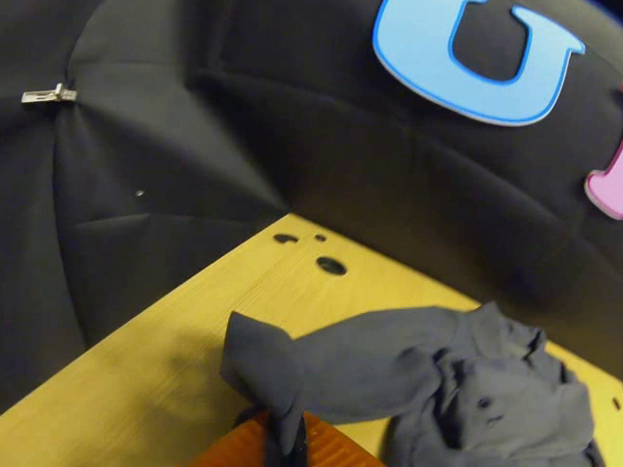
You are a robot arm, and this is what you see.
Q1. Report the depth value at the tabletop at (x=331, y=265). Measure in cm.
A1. 49.2

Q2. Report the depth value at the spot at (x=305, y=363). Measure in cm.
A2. 28.0

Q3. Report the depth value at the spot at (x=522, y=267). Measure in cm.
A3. 47.7

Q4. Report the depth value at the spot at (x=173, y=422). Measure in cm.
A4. 18.0

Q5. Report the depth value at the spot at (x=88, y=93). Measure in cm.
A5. 37.2

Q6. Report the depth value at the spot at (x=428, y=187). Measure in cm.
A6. 48.5

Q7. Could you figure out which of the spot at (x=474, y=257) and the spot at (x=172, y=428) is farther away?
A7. spot at (x=474, y=257)

